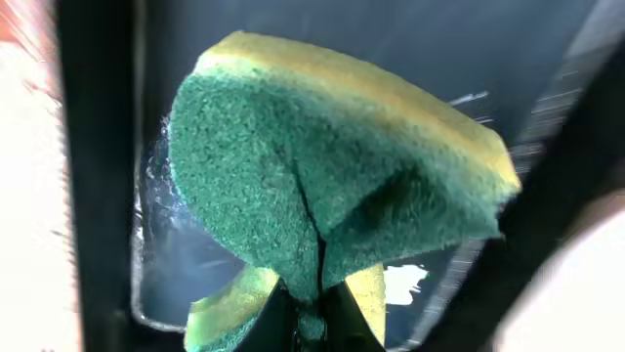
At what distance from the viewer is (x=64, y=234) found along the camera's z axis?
5.86 inches

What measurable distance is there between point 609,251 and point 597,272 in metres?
0.015

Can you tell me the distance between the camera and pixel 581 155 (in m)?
0.125

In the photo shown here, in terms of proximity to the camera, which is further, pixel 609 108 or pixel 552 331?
pixel 552 331

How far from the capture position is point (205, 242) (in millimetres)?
152

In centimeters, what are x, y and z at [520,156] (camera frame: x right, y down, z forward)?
(9.1, -0.9, 13.7)

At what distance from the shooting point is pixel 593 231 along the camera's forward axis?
6.36 inches

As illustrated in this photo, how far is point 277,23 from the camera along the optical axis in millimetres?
108

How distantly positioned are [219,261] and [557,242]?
0.499 feet

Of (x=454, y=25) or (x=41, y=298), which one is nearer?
(x=454, y=25)

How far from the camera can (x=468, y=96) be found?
12.3 cm

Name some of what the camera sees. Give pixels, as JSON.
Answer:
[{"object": "sponge", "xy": [332, 186]}]

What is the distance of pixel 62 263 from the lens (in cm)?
15.8

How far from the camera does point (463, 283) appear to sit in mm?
169

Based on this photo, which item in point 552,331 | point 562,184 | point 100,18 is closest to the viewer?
point 100,18

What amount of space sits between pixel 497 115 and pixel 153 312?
0.197 meters

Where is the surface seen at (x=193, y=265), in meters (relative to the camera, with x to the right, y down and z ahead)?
(-0.060, 0.045, 0.159)

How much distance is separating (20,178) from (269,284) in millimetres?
117
